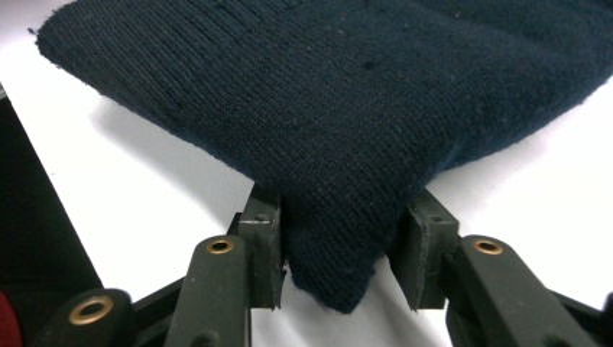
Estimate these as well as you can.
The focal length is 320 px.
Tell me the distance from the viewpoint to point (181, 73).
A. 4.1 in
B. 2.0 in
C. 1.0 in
A
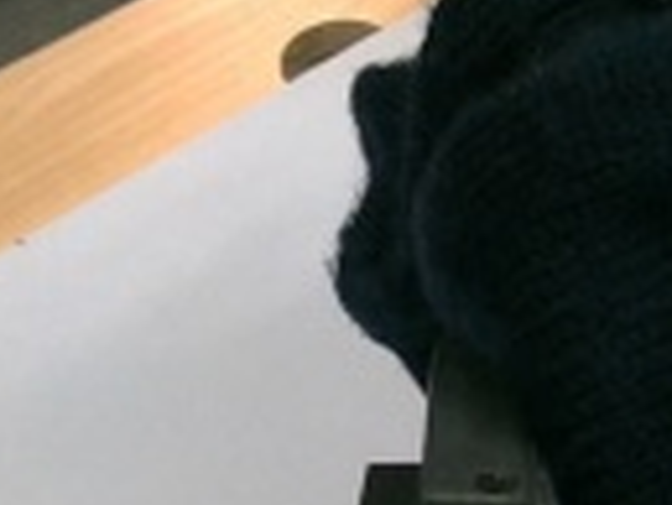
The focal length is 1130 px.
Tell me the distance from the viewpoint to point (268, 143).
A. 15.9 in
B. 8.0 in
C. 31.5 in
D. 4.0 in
A
